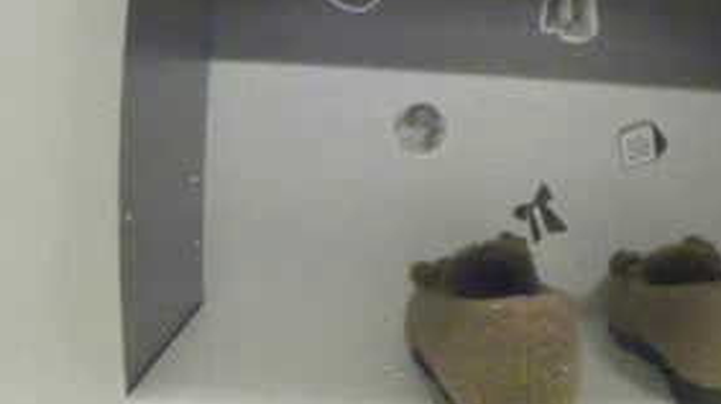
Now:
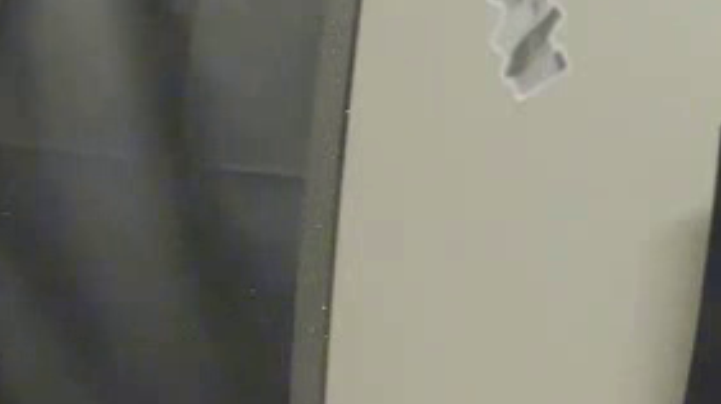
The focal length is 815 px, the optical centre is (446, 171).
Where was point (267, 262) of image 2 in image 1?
hidden
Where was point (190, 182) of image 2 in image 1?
out of view
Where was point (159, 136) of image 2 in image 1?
out of view
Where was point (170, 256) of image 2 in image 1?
out of view
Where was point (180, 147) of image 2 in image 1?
out of view
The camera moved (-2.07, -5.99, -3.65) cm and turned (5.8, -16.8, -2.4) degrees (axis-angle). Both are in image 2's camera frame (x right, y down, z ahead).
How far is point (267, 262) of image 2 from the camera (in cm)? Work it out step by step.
Match in image 1: hidden, so can't triangulate
Depth by eye ≈ 102.8 cm
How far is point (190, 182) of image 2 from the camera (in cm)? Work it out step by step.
Match in image 1: out of view, so can't triangulate
Depth by eye ≈ 103.7 cm
